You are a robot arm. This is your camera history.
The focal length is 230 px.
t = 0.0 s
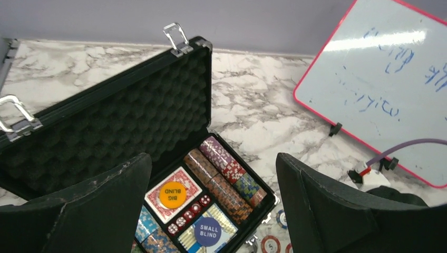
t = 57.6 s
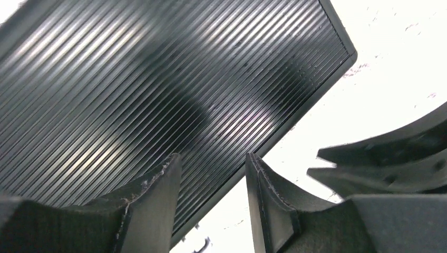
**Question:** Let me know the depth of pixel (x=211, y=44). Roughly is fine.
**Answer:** Roughly 0.18 m.

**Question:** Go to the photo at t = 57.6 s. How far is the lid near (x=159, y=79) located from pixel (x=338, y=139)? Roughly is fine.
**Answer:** Just about 0.27 m.

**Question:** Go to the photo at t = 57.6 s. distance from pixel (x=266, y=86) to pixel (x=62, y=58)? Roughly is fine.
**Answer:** Approximately 0.15 m.

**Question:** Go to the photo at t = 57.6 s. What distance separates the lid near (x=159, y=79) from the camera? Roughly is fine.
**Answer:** Estimated at 0.17 m.

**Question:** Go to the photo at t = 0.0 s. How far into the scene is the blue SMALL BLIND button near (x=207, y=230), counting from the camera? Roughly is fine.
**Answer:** 0.40 m, roughly.

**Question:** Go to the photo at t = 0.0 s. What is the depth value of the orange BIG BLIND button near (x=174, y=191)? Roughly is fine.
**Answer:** Close to 0.42 m.

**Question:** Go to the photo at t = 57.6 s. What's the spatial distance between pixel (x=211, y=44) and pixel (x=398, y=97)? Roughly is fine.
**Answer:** Around 0.32 m.

